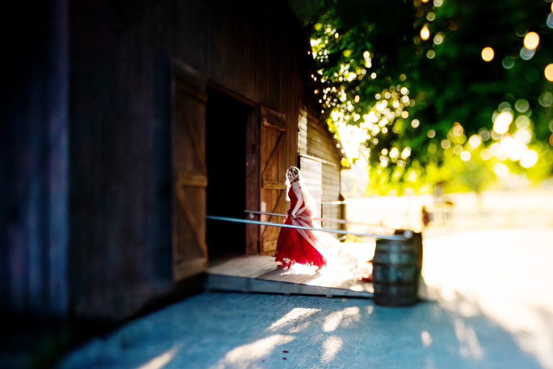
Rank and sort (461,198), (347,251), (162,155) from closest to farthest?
(162,155)
(347,251)
(461,198)

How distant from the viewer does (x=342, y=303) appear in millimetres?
5887

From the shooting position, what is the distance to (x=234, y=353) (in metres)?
4.16

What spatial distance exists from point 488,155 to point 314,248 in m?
3.35

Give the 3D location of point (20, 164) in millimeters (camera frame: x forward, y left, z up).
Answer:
(3775, 2399, 186)

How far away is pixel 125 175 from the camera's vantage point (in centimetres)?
442

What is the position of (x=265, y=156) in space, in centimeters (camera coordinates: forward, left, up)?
(782, 22, 54)

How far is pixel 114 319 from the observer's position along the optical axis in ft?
13.9

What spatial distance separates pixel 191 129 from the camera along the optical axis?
5398mm

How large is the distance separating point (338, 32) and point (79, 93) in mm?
6368

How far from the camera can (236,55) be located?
6852 millimetres

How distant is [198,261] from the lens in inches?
214

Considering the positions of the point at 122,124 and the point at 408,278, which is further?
the point at 408,278

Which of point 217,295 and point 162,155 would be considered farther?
point 217,295

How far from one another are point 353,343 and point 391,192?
4.86 metres

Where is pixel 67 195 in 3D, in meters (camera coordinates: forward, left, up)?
(3.68, 1.91, -0.10)

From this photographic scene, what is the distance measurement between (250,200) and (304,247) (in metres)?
1.38

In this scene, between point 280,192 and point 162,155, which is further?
point 280,192

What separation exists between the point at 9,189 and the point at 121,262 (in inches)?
50.4

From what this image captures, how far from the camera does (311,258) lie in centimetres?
709

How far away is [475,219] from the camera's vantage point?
86.6ft

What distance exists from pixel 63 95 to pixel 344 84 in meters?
6.82

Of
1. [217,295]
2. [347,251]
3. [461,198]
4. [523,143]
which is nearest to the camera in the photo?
[523,143]
